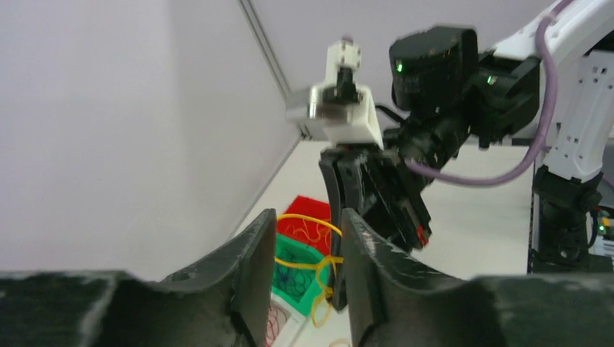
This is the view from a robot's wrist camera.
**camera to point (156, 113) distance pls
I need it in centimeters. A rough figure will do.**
72 cm

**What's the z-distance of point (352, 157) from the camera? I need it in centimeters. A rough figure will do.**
24 cm

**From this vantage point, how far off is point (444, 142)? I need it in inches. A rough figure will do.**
11 in

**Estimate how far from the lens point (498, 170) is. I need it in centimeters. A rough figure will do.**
74 cm

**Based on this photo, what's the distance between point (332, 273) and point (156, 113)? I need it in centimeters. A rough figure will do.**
64 cm

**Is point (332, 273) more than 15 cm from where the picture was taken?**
yes

